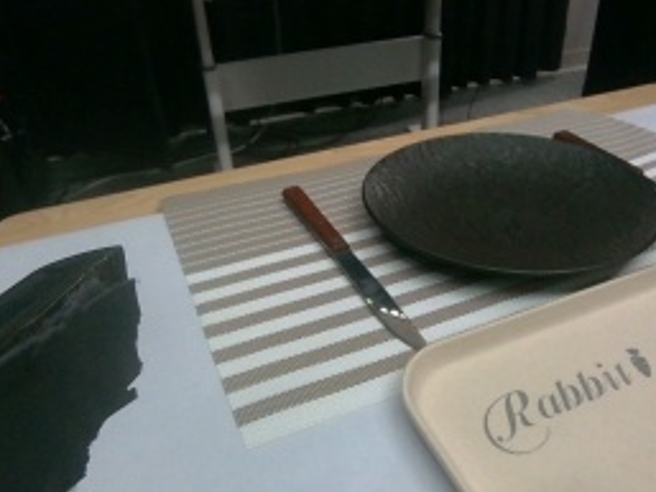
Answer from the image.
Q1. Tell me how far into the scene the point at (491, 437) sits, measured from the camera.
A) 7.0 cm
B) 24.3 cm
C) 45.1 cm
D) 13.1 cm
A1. B) 24.3 cm

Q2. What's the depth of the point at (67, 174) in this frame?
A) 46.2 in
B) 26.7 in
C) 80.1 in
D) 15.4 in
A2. C) 80.1 in

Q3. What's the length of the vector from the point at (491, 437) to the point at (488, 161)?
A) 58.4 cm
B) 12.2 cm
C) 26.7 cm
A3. C) 26.7 cm

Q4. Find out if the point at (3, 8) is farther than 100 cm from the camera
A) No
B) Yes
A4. B) Yes

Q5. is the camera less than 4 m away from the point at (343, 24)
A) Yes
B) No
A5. A) Yes

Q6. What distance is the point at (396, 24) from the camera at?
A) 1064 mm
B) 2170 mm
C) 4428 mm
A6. B) 2170 mm

